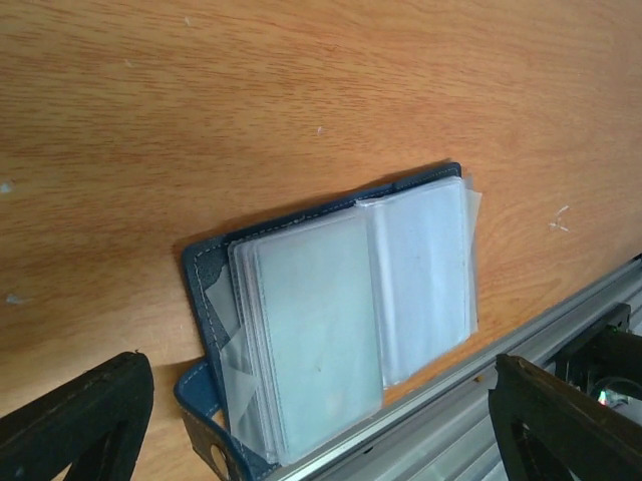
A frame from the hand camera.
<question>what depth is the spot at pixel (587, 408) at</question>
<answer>3 inches, roughly.</answer>
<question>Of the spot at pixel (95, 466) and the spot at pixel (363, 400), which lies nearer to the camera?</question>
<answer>I'd say the spot at pixel (95, 466).</answer>
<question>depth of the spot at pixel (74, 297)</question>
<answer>Depth: 4 inches.</answer>
